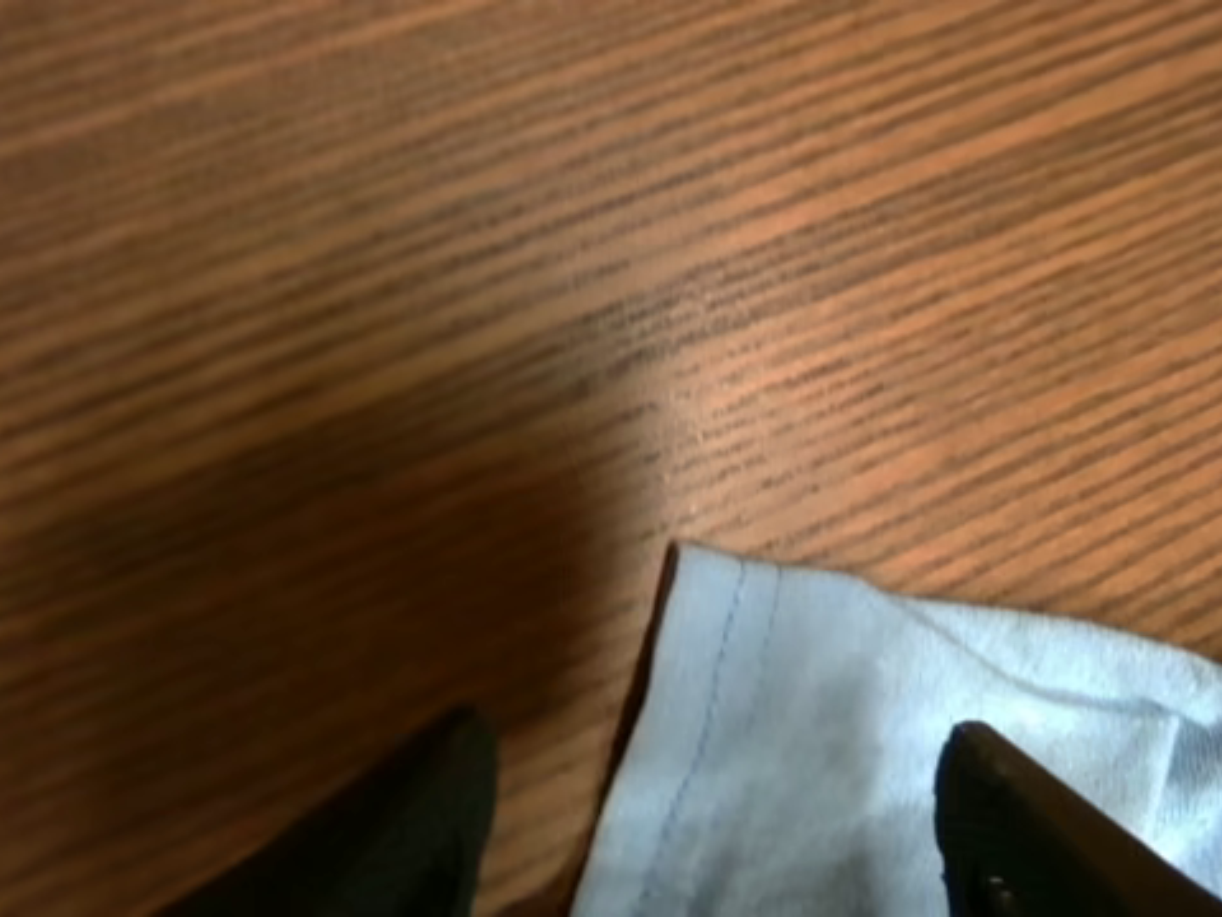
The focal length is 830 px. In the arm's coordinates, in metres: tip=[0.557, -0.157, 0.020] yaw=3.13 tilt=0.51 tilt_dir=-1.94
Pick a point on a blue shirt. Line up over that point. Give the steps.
Blue shirt: pixel (795, 714)
Spot straight below the gripper: (688, 701)
Error right in the image ≈ 0.016 m
Error up in the image ≈ -0.002 m
Image right, in the arm's axes = (cos(yaw), sin(yaw)) = (cos(3.13), sin(3.13)) = (-1.000, 0.012)
Image up, in the arm's axes = (-sin(yaw), cos(yaw)) = (-0.012, -1.000)
Move = error right × image right + error up × image up = 0.016 × (-1.000, 0.012) + (-0.002) × (-0.012, -1.000) = (-0.016, 0.002) m
New position = tip + move = (0.557, -0.157) + (-0.016, 0.002) = (0.541, -0.155) m
Distance to move = √((-0.016)² + 0.002²) = 0.016 m
Lined up before moving (within 0.02 m)? 0.016 < 0.02, so yes
